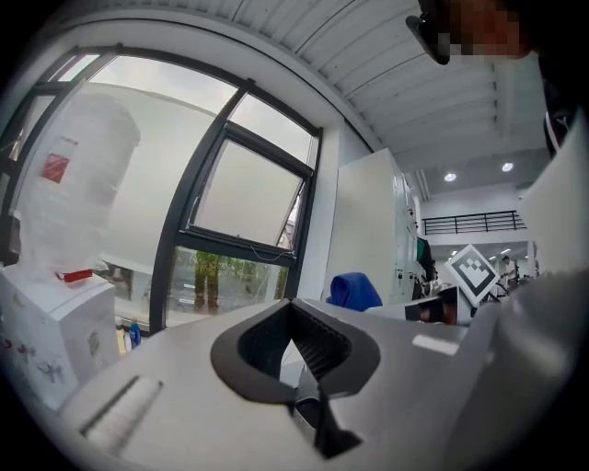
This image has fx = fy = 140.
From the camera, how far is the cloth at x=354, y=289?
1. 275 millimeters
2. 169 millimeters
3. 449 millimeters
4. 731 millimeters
2. 169 millimeters
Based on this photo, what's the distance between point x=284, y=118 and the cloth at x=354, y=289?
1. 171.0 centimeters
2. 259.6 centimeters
1. 171.0 centimeters
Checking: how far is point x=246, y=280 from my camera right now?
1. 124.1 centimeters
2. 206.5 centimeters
1. 124.1 centimeters
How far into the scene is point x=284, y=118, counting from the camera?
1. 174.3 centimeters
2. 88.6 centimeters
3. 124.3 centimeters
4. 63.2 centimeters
3. 124.3 centimeters
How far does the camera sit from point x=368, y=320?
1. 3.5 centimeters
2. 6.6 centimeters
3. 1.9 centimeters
2. 6.6 centimeters
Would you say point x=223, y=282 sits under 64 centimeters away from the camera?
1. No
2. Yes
1. No
